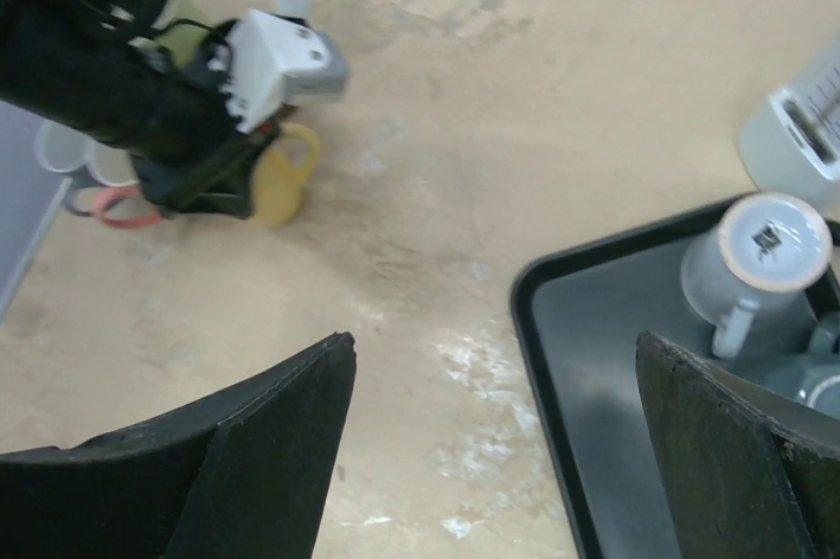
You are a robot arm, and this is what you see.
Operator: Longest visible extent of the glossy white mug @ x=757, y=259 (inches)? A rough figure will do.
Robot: 5
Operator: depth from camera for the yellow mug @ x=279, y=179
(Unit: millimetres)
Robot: 453
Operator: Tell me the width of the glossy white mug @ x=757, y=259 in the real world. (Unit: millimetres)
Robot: 71
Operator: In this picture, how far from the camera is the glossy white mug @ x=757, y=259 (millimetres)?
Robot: 327
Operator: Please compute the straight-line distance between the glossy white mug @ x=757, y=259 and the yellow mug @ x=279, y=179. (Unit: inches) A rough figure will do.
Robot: 15
